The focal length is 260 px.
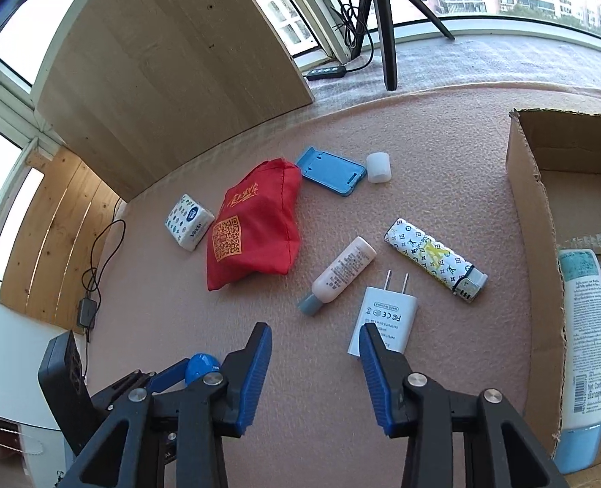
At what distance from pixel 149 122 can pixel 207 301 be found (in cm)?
35.6

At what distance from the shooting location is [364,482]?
12.2 centimetres

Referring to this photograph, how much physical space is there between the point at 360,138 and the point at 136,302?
40.0 cm

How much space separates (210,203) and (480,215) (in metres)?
0.32

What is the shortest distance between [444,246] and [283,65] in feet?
0.99

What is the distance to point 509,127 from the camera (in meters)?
0.18

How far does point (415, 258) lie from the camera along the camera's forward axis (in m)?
0.17

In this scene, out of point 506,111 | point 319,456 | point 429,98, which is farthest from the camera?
point 429,98

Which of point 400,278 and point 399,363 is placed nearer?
point 399,363

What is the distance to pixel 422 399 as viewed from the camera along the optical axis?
0.201 feet

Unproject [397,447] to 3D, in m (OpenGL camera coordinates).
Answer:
(0.064, -0.137, -0.127)

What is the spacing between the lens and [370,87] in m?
0.29

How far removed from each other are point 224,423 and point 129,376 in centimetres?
24.2

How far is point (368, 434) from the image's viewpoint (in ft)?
0.46

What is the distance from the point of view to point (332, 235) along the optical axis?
225 millimetres

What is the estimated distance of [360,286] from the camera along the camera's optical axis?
193 mm

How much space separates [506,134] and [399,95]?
0.13 m

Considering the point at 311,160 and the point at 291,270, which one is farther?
the point at 311,160

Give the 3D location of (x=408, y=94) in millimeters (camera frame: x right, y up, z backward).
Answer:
(122, 177, -249)

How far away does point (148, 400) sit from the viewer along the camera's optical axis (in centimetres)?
6.1

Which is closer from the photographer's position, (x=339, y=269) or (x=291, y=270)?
(x=339, y=269)

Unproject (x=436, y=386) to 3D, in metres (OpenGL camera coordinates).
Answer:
(0.043, -0.045, -0.066)

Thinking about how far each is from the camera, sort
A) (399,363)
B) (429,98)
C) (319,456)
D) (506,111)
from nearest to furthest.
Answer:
(399,363)
(319,456)
(506,111)
(429,98)
